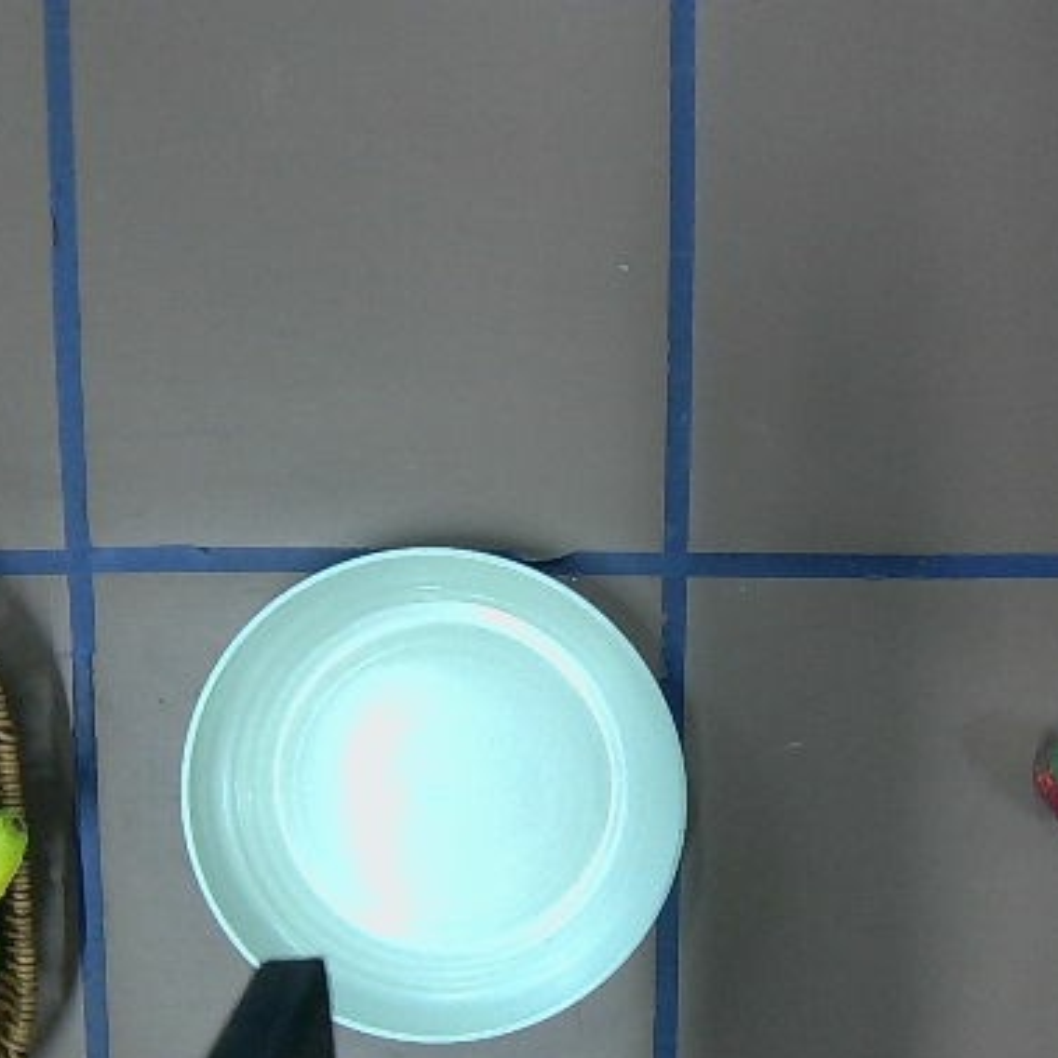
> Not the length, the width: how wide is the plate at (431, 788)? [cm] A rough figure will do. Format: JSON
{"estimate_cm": 20}
